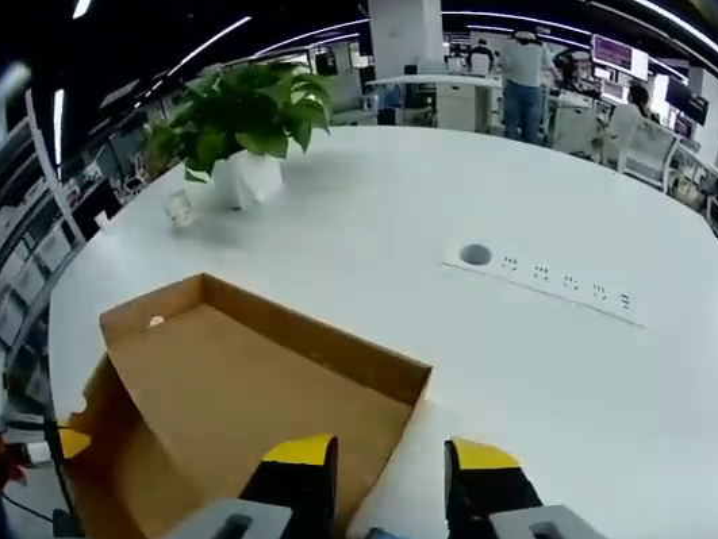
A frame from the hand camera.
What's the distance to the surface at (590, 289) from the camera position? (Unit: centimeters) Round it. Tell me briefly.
In this image, the depth of the surface at (590, 289) is roughly 26cm.
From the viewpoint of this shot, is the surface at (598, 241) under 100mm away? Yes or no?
No.
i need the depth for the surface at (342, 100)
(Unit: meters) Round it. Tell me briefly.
The distance between the lens and the surface at (342, 100) is 2.98m.
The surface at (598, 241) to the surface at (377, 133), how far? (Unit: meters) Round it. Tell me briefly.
The direct distance between the surface at (598, 241) and the surface at (377, 133) works out to 0.70m.
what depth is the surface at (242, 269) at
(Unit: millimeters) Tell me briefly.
Measured from the camera, the surface at (242, 269) is 401mm away.
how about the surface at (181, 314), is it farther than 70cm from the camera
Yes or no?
No.
